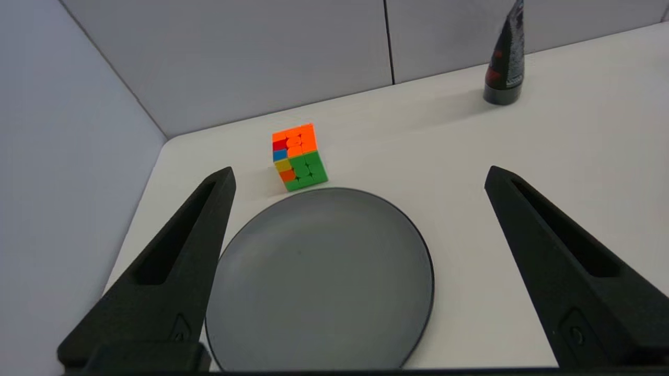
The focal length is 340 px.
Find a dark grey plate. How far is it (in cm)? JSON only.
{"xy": [324, 288], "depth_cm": 33.4}
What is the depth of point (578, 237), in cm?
8.6
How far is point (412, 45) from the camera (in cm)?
50.7
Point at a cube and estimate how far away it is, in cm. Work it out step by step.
Location: (298, 163)
Endpoints: (274, 164), (318, 152)
Apparent span = √((318 - 274)² + (164 - 152)²) = 46 px
Actual span ≈ 5.4 cm
Depth = focal length · actual span / apparent span = 340 · 5.4 / 46 = 39.9 cm
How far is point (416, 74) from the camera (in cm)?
54.1
